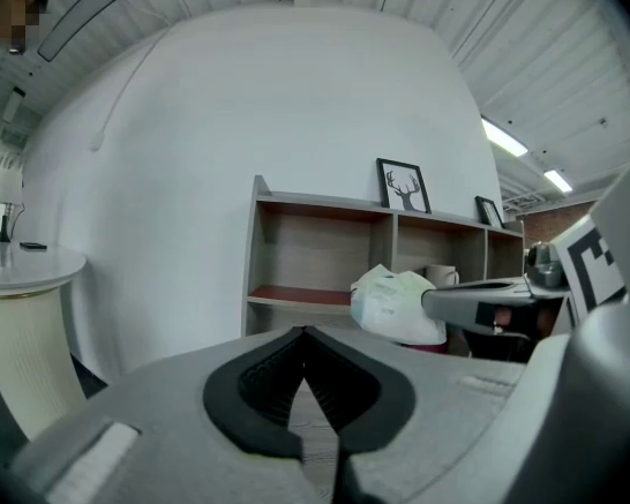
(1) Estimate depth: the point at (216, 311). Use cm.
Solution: 46.2 cm
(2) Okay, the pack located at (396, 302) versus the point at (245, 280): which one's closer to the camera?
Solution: the pack located at (396, 302)
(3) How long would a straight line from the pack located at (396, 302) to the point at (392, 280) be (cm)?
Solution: 2.4 cm
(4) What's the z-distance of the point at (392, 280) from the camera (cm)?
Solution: 17.7 cm
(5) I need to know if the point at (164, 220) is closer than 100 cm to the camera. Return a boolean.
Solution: true
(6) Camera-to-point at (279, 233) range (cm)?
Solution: 47.7 cm
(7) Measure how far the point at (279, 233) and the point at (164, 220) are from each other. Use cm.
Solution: 39.6 cm
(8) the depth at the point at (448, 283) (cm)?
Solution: 40.1 cm
